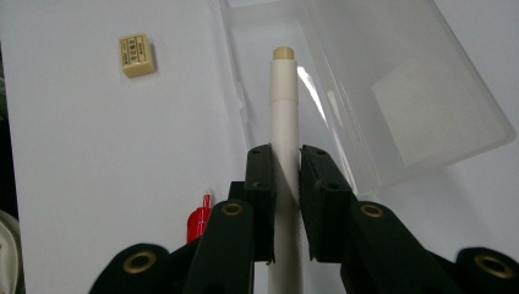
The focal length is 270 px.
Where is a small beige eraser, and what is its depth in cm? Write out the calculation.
Pixel: (136, 55)
Edge pixels: (120, 59), (152, 52)
Span in pixels = √((152 - 120)² + (59 - 52)²) = 33 px
Actual span ≈ 2.5 cm
Distance from the camera = focal length × actual span / span in pixels = 270 × 2.5 / 33 = 20.5 cm
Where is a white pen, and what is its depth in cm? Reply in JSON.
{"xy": [284, 123], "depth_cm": 9.1}
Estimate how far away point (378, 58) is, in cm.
16.1
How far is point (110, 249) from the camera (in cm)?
16.7
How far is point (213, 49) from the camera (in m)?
0.227
